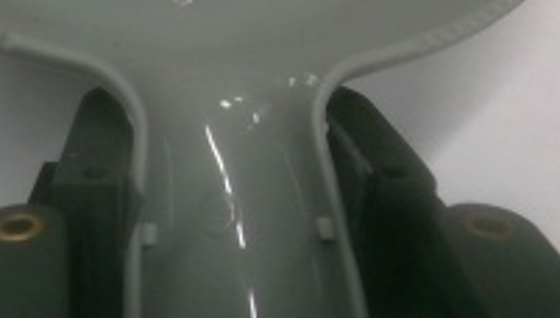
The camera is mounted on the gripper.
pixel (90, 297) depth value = 0.071 meters.
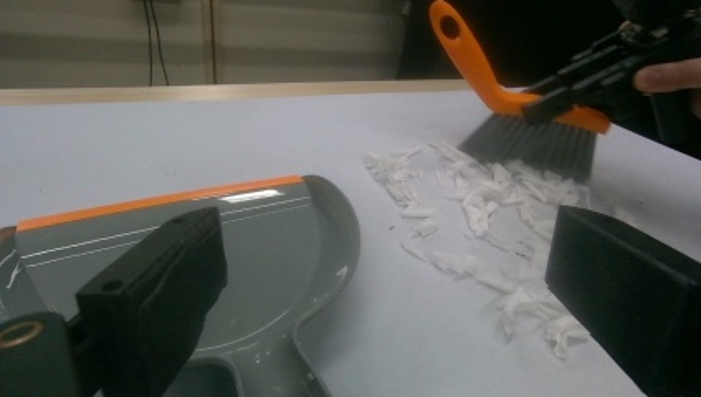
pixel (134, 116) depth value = 0.332 meters.
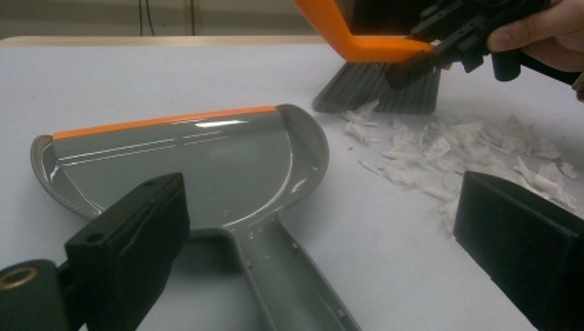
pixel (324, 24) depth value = 0.246 meters.
